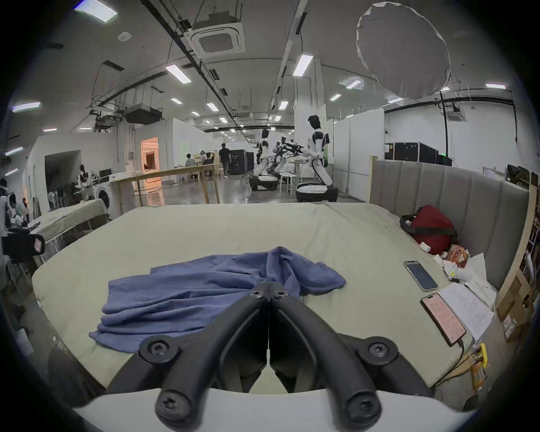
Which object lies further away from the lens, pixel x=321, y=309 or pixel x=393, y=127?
pixel x=393, y=127
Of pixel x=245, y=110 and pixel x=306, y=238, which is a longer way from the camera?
pixel x=245, y=110
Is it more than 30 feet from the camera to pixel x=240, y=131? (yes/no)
no
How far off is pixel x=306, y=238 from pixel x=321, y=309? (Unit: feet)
1.1 feet
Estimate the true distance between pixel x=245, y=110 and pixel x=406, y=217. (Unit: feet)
27.8 feet
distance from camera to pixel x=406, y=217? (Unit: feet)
2.1 feet
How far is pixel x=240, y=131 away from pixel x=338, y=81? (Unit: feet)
16.5 feet
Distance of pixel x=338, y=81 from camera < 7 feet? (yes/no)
no
